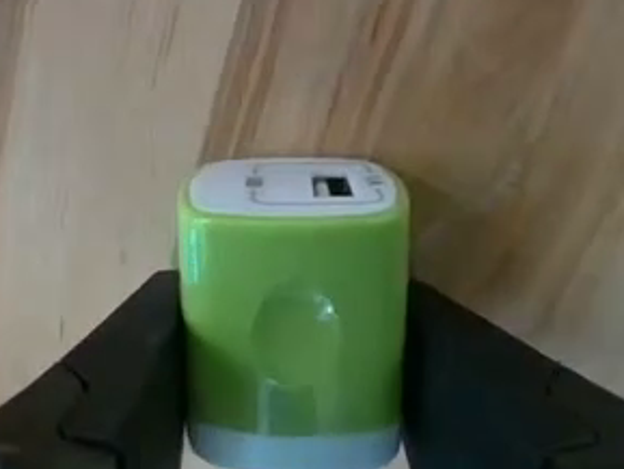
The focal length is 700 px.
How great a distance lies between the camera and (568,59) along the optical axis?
0.311 feet

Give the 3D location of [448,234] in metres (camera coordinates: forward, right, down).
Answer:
(0.105, 0.019, 0.000)

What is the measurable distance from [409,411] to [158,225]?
4.6 centimetres

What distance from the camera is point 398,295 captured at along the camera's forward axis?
8.8 cm

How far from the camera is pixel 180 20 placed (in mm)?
97

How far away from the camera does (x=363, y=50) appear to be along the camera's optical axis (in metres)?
0.10

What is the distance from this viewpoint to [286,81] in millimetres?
99

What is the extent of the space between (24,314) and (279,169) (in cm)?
5.4

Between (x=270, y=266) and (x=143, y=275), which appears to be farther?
(x=143, y=275)

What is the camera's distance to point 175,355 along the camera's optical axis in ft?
0.28

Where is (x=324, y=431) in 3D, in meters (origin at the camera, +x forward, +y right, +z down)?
(0.088, 0.001, 0.024)

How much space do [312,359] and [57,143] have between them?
5.3cm

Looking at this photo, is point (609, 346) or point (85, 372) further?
point (609, 346)

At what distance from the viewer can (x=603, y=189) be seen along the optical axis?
101mm

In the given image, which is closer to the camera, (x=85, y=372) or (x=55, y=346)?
(x=85, y=372)

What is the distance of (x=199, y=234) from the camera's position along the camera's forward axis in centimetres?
8.2

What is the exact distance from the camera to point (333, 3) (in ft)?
0.31

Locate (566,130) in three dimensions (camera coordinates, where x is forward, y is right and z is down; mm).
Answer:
(98, 34, -14)

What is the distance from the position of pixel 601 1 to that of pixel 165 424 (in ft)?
0.25

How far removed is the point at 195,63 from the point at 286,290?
0.04 m

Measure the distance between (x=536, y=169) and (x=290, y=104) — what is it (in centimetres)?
3.5
